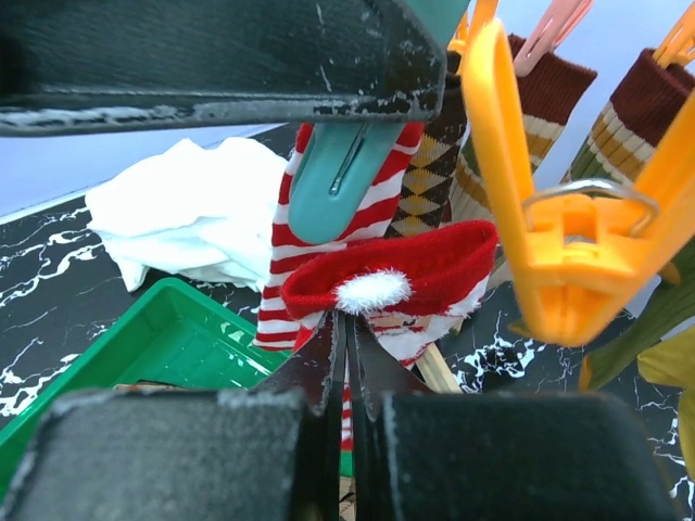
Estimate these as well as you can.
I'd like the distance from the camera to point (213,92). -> 0.074 metres
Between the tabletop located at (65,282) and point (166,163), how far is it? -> 0.188 metres
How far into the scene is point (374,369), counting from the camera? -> 0.092 metres
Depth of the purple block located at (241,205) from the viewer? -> There isn't a purple block in this view.
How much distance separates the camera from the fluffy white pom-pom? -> 0.129 metres
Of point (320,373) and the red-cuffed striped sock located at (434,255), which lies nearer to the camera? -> Point (320,373)
